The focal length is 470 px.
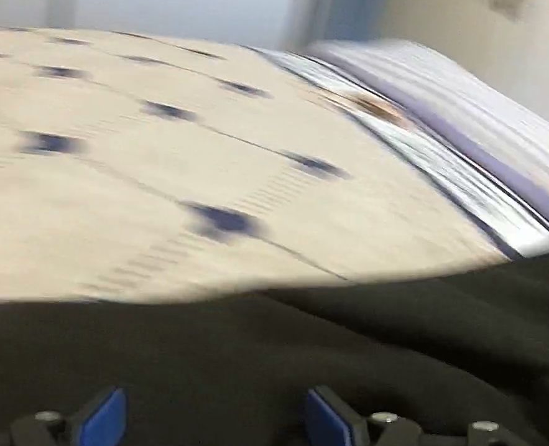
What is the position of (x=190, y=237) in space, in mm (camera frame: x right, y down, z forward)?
(-66, 11, 362)

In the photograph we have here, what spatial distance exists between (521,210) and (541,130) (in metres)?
0.47

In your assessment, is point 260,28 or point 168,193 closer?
point 168,193

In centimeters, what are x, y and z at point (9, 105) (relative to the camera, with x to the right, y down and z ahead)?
(-33.7, -16.4, 52.2)

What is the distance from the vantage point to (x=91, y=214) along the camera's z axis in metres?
0.36

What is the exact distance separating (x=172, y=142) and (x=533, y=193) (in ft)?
1.96

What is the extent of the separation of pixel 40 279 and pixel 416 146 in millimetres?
667

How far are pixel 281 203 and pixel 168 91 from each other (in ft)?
1.13

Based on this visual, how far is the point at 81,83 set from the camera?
0.65 metres

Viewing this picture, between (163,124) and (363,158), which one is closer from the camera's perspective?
(163,124)

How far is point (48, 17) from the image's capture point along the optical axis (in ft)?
4.43

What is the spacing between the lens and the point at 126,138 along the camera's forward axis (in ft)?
1.67

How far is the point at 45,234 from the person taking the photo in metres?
0.32

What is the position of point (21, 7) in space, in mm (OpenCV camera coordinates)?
(-818, -769, 1290)

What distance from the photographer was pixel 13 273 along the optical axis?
27.0 centimetres

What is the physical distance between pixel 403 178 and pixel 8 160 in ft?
1.59

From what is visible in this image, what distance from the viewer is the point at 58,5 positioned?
134.2 centimetres

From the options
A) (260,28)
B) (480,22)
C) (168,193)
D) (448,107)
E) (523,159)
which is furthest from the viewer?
(480,22)

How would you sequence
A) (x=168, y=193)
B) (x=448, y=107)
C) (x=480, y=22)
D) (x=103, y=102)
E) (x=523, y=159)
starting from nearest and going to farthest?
(x=168, y=193) < (x=103, y=102) < (x=523, y=159) < (x=448, y=107) < (x=480, y=22)

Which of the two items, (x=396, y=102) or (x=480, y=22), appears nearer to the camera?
(x=396, y=102)

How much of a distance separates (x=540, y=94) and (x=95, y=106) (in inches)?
73.97

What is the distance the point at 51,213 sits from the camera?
13.45 inches

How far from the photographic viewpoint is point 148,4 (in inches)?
57.32
